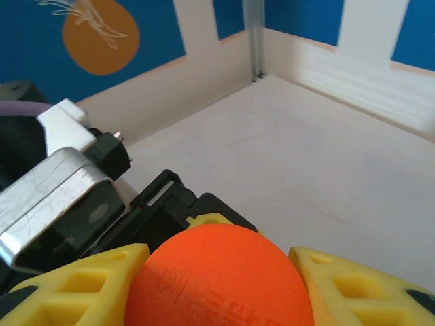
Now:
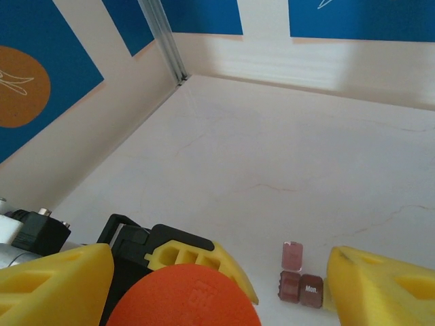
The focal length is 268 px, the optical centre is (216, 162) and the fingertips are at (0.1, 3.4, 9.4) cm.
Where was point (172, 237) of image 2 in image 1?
[219, 210]
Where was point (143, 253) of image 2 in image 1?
[186, 215]
